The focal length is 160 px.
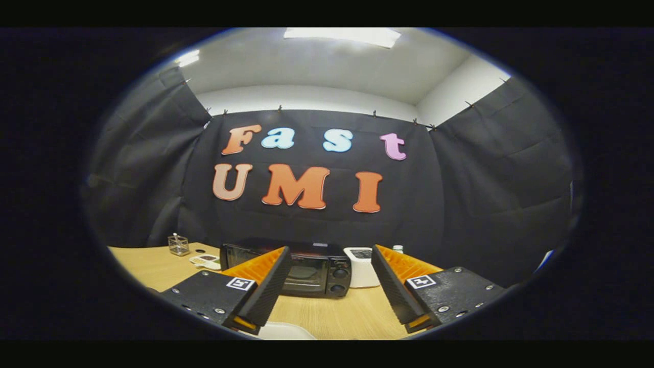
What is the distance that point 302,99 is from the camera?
1732mm

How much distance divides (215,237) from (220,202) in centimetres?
27.2

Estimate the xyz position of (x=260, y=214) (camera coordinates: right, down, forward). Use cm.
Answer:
(-40.4, 17.9, 86.0)

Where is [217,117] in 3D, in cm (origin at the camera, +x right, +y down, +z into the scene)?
(-99.2, -70.0, 104.1)

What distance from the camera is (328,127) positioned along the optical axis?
1032mm

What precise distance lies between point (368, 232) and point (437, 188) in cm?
58.9

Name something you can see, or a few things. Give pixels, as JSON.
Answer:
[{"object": "small white appliance", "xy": [360, 267]}, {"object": "black toaster oven", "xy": [306, 271]}, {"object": "flat white dish", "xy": [205, 261]}, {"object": "small clear container", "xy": [178, 245]}, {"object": "light wooden table", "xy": [337, 312]}]

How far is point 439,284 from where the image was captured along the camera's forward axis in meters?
0.06

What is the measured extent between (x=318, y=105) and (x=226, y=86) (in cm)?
159.4

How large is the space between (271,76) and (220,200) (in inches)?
78.56

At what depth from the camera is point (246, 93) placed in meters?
1.66

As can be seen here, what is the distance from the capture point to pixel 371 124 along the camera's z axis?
1069 mm

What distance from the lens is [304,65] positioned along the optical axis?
1.49 metres

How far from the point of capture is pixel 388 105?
1.92 meters

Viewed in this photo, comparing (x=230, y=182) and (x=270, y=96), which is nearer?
(x=230, y=182)

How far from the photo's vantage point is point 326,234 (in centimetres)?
85.5

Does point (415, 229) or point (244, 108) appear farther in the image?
point (244, 108)
